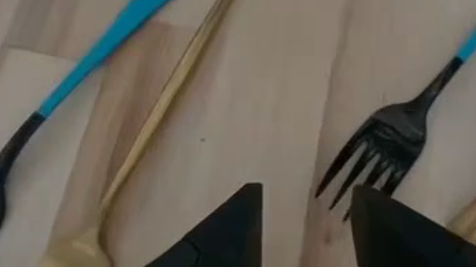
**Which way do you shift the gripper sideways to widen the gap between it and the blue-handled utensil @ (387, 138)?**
Left.

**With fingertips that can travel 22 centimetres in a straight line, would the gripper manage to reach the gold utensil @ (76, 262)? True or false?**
True.

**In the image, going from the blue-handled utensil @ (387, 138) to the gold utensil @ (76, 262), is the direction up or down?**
Down.

